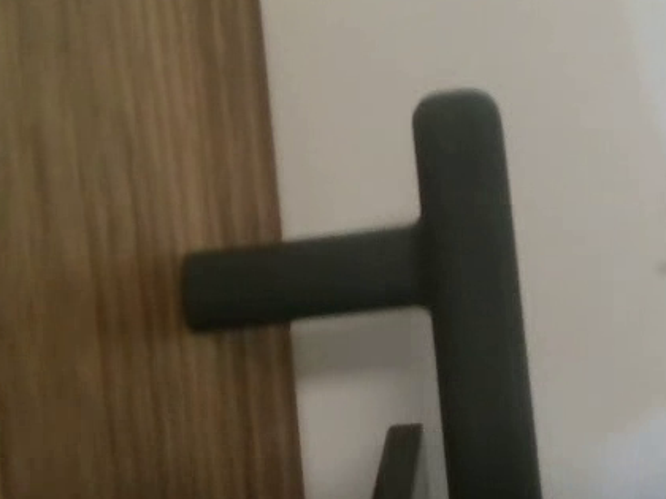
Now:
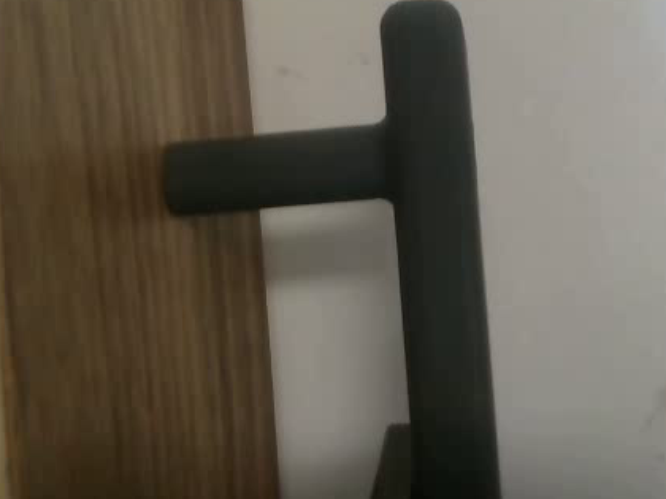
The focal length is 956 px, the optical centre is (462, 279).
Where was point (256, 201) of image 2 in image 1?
moved
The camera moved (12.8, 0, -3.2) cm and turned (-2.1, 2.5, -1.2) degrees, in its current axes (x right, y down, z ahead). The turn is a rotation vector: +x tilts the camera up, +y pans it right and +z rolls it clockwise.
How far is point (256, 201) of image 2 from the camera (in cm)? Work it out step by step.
Match in image 1: it moved, so can't triangulate
Depth ≈ 16.3 cm
